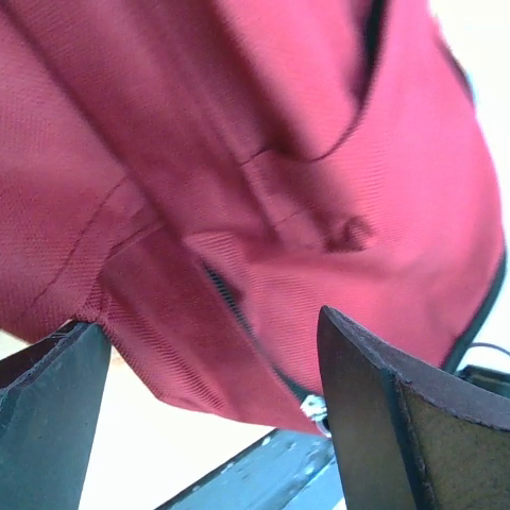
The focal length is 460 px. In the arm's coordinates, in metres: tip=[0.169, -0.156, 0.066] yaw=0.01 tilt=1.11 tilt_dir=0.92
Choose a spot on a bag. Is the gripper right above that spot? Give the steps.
Bag: pixel (205, 351)
Going straight down, the gripper lands at: (191, 308)
Error right in the image ≈ 0.008 m
Error up in the image ≈ -0.017 m
Image right, in the arm's axes = (cos(yaw), sin(yaw)) = (cos(0.01), sin(0.01)) = (1.000, 0.010)
Image up, in the arm's axes = (-sin(yaw), cos(yaw)) = (-0.010, 1.000)
Move = error right · image right + error up · image up = 0.008 · (1.000, 0.010) + (-0.017) · (-0.010, 1.000) = (0.008, -0.017) m
New position = tip + move = (0.169, -0.156) + (0.008, -0.017) = (0.177, -0.173) m
Length of the move = √(0.008² + (-0.017)²) = 0.019 m
Lined up (within 0.02 m)? 0.019 < 0.02, so yes
